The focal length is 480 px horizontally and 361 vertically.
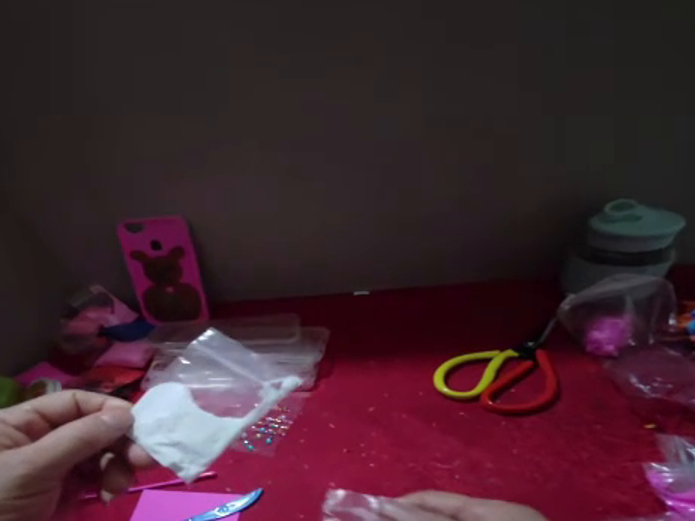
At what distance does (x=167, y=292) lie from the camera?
1.705 feet

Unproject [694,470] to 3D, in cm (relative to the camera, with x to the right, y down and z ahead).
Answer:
(20.9, 16.9, 29.7)

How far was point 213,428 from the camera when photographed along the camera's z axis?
0.18 metres

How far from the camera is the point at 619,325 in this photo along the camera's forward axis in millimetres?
435

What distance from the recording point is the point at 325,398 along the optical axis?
1.286 ft

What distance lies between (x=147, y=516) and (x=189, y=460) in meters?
0.17

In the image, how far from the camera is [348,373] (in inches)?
16.95

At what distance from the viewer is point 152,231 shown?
51.3cm

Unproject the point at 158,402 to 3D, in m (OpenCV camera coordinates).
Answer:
(-0.085, 0.083, 0.193)

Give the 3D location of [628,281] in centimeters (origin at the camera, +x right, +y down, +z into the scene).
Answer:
(24.5, 3.3, 49.2)

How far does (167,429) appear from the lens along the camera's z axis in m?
0.18

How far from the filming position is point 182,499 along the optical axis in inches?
11.02

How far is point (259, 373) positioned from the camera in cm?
20.6
